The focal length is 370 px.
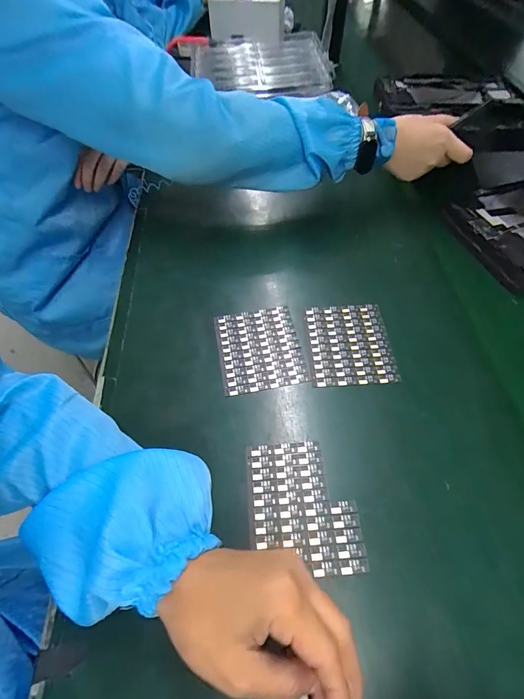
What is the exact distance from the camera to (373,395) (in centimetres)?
34.0

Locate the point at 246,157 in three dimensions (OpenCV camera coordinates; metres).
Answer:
(-0.018, -0.227, 0.436)

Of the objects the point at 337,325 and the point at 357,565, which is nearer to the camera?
the point at 357,565

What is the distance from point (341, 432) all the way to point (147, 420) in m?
0.175

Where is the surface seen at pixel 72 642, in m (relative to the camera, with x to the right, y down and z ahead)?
(-0.127, 0.196, 0.246)

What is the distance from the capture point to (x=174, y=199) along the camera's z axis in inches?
20.77

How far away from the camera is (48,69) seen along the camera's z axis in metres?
0.439

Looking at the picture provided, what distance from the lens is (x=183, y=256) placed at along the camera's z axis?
1.540 feet

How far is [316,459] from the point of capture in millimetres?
309

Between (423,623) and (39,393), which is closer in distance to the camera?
(423,623)

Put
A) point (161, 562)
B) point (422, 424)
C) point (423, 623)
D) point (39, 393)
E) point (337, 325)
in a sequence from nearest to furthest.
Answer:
point (161, 562), point (423, 623), point (39, 393), point (422, 424), point (337, 325)

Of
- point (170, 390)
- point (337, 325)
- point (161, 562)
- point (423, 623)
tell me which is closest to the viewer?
point (161, 562)

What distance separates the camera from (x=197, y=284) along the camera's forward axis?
1.468 ft

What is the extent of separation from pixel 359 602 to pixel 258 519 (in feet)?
0.288

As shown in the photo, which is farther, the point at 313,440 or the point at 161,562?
the point at 313,440

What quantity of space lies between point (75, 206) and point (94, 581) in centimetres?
56.4

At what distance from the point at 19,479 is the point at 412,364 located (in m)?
0.338

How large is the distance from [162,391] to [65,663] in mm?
202

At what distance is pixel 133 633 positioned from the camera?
0.811ft

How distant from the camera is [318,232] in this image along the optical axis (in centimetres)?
53.8

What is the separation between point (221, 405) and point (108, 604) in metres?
0.169

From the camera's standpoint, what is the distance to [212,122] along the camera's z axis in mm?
411

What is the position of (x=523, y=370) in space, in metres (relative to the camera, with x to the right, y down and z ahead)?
(0.246, 0.020, 0.347)
